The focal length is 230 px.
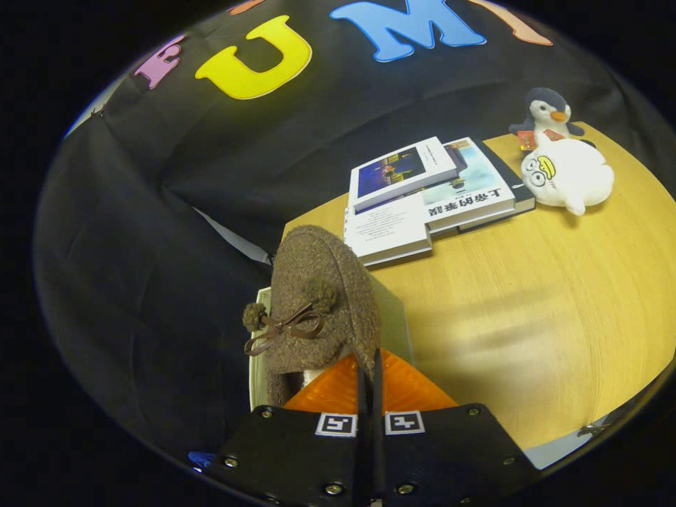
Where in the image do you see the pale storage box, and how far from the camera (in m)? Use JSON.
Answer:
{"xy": [255, 365], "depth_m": 0.280}

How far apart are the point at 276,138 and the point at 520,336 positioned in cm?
82.8

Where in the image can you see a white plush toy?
(568, 176)

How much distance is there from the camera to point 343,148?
0.66 meters

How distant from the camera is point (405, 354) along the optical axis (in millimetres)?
302

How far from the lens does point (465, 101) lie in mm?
448

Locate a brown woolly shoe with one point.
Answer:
(318, 303)

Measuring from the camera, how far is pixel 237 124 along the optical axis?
58.3 cm

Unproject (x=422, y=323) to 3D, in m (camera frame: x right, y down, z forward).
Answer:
(0.138, 0.133, 0.347)

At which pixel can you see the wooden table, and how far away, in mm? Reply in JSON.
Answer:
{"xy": [546, 317], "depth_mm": 220}

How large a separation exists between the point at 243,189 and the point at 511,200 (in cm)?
84.5

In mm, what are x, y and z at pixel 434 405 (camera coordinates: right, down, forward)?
(37, 72, 69)

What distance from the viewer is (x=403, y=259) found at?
0.44 meters

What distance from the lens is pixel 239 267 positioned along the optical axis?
95.5 centimetres

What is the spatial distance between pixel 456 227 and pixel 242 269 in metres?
0.88

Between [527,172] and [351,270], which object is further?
[527,172]

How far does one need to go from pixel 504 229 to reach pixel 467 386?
0.31 metres

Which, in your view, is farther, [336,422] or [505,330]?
[505,330]

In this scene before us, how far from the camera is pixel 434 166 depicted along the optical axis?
1.293 feet

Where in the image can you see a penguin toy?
(546, 116)

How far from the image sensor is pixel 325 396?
0.282 feet

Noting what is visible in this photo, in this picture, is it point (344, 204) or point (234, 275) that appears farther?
point (234, 275)
